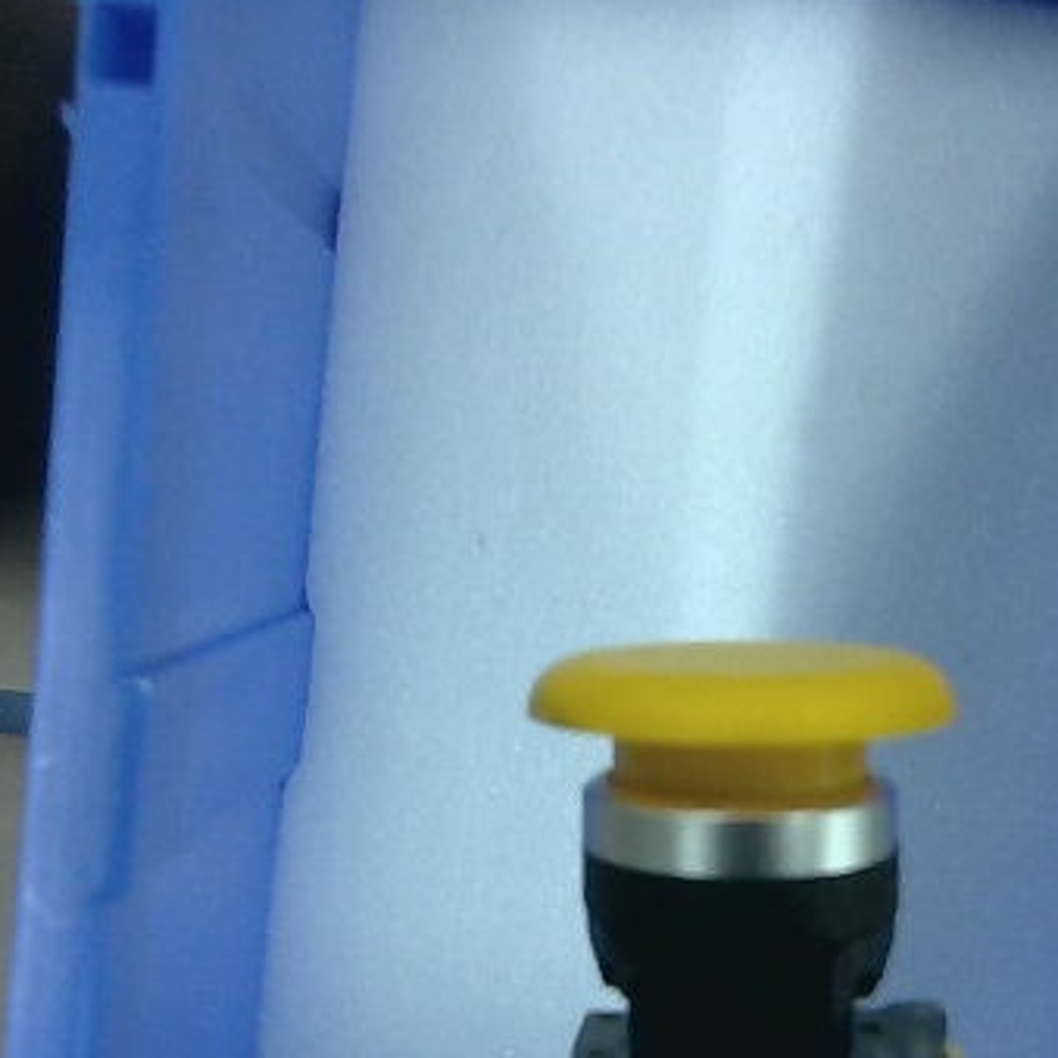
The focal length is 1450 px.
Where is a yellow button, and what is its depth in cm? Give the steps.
Pixel: (716, 722)
Edges: (560, 725), (937, 725)
Apparent size = 937 - 560 = 377 px
Actual size ≈ 3.6 cm
Depth = focal length · actual size / apparent size = 1450 · 3.6 / 377 = 13.8 cm
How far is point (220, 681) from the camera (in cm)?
23.4
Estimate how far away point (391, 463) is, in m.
0.292
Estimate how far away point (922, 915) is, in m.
0.305
